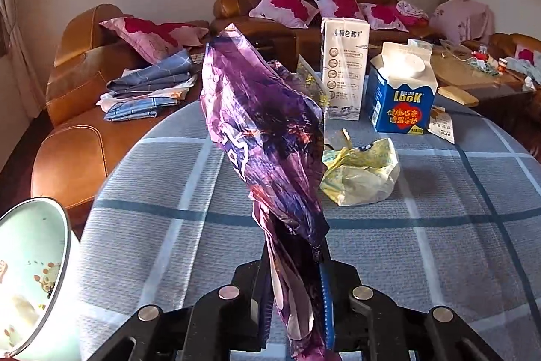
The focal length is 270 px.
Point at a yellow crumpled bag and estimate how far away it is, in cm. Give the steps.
Pixel: (358, 171)
Edges: (353, 147), (366, 204)
Span in pixels = sqrt((366 - 353)**2 + (204 - 147)**2) = 58 px
True span ~ 5.2 cm
Depth = focal length * true span / span in pixels = 270 * 5.2 / 58 = 24.2 cm
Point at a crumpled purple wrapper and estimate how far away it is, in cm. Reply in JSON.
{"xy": [271, 149], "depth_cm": 9.5}
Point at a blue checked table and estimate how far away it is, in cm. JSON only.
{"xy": [443, 239], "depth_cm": 20.3}
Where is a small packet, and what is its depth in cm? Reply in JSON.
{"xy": [441, 126], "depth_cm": 31.5}
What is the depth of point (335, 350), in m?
0.064
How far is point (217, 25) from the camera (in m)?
1.838
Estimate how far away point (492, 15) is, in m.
2.379
